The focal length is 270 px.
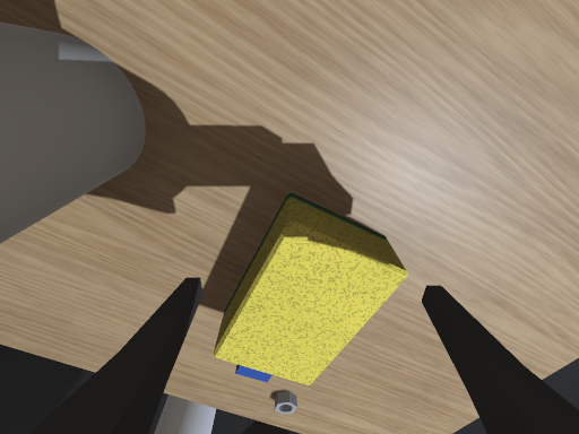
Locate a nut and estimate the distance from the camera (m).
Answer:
(285,399), 0.254 m

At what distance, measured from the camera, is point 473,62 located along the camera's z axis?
134 mm

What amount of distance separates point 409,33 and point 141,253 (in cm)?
20.2

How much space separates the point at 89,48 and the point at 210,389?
0.28m

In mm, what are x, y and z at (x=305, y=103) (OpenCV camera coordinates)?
(9, -60, 142)

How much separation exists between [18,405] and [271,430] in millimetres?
1037

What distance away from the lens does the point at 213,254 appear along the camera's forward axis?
18.6cm

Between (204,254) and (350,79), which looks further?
(204,254)

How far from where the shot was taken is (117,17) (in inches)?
4.90

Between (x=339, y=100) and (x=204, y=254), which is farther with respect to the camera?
(x=204, y=254)

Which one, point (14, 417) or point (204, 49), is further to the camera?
point (14, 417)

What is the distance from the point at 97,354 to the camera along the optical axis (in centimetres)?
23.4

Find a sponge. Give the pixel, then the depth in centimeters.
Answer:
(307, 292), 15.1 centimeters

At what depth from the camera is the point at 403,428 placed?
0.29 meters

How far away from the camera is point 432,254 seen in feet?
0.62

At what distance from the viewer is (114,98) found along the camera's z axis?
12.1 centimetres

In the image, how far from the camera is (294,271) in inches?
5.68

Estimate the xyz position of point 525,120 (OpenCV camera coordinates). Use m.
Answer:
(0.128, -0.053, 0.147)

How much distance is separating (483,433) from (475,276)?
198.3 cm
